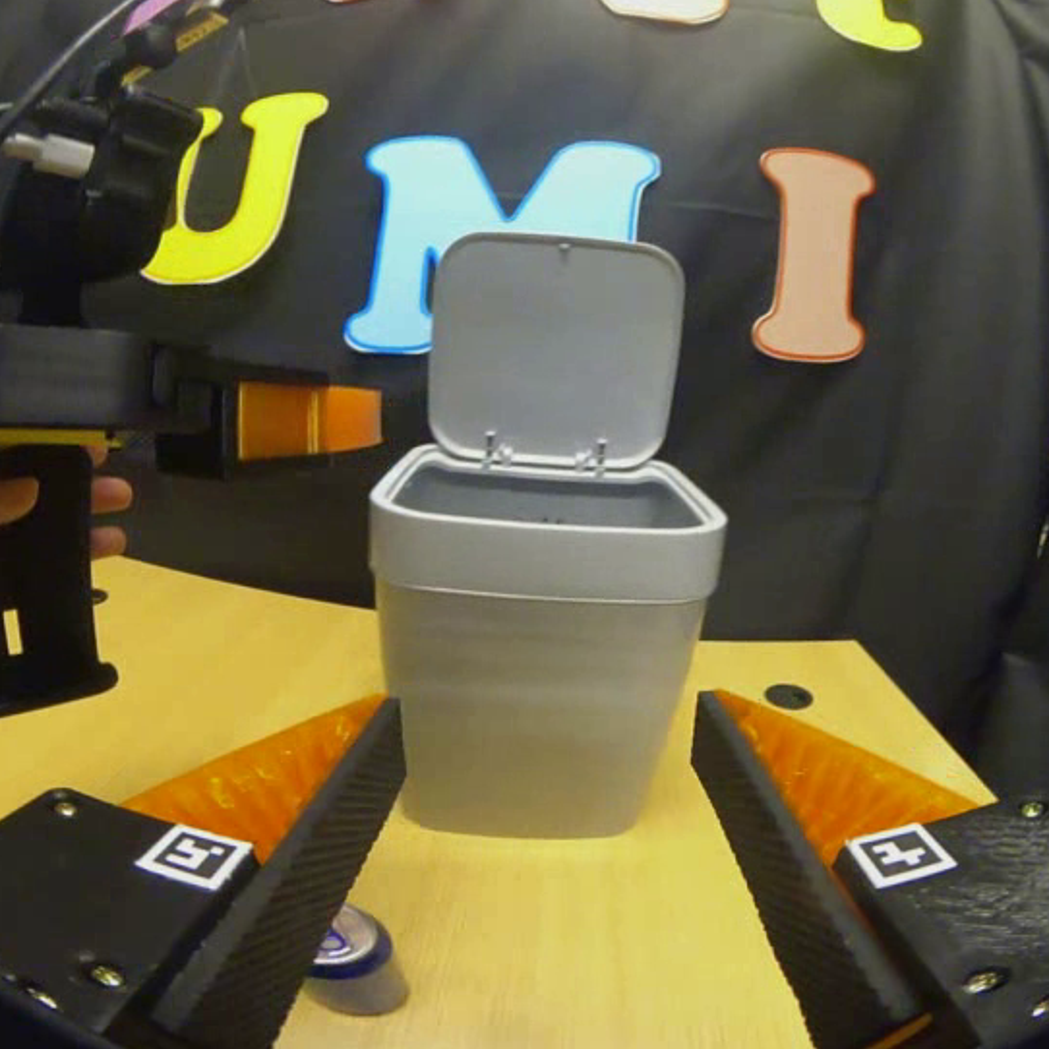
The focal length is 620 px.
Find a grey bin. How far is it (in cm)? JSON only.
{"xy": [548, 535], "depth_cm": 29.1}
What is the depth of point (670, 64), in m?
0.648
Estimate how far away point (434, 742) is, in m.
0.318
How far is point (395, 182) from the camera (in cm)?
66.6
